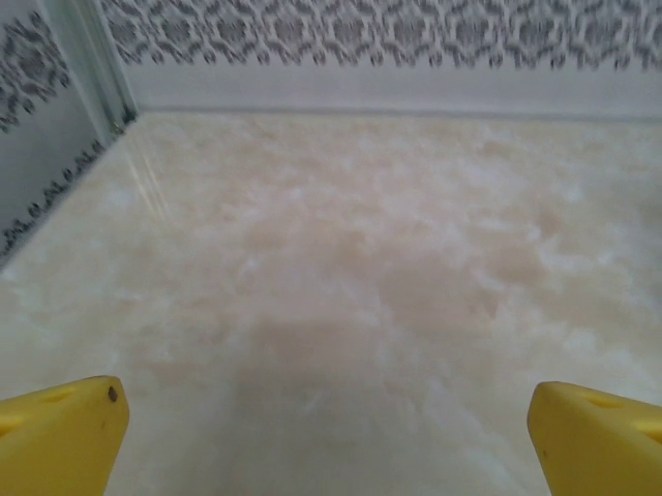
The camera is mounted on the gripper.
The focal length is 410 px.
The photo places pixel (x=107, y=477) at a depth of 88 millimeters.
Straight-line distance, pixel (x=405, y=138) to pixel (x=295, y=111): 129 millimeters.
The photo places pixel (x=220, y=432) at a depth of 200 millimeters.
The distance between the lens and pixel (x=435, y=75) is 419 millimeters.
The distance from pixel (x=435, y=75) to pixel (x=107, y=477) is 435 millimeters.
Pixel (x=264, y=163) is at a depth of 368 millimeters.
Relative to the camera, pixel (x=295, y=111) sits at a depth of 439 millimeters.
